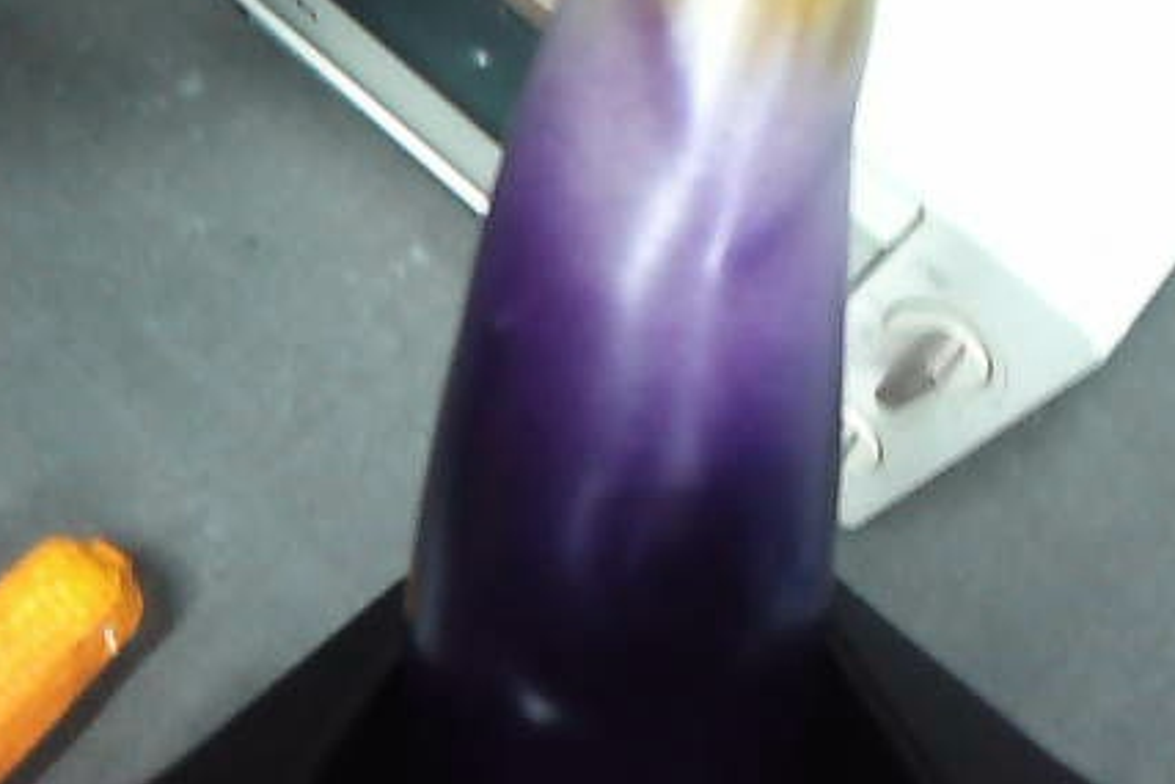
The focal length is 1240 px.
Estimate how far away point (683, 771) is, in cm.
8.2
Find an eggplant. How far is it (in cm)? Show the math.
Position in the image: (623, 557)
Edge pixels: (464, 313), (840, 329)
Span in pixels = √((840 − 464)² + (329 − 313)²) = 376 px
Actual span ≈ 2.7 cm
Depth = focal length × actual span / span in pixels = 1240 × 2.7 / 376 = 8.9 cm
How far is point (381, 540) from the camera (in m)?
0.47
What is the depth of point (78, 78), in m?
0.52
